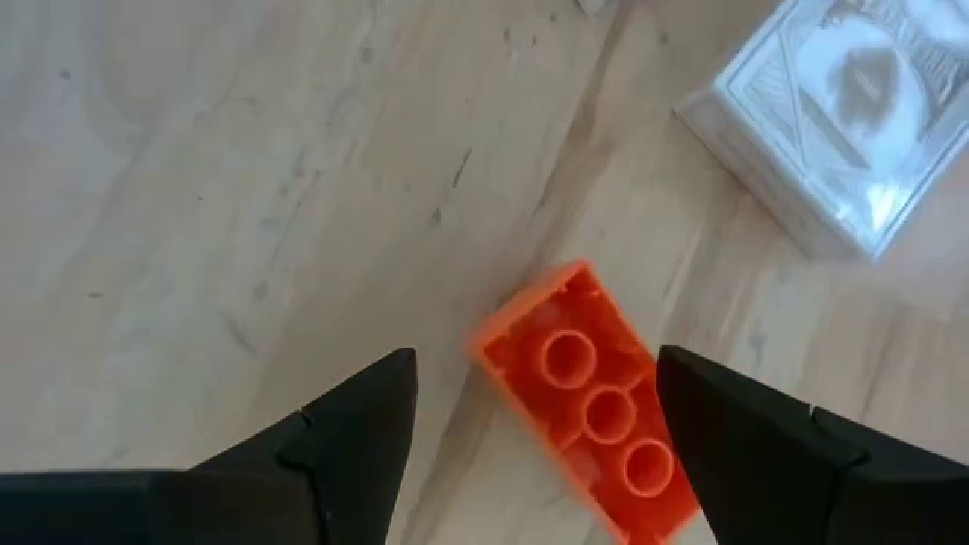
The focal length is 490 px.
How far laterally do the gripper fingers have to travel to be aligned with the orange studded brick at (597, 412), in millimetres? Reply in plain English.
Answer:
Measured left/right from the fingertips, the orange studded brick at (597, 412) sits 14 millimetres right.
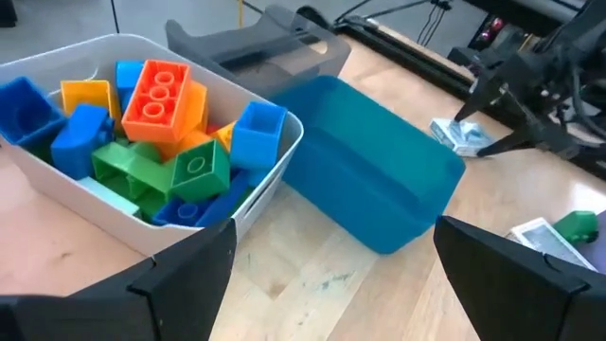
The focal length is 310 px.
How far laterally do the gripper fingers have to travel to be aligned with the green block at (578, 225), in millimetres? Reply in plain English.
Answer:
Measured left/right from the fingertips, the green block at (578, 225) sits 293 millimetres right.
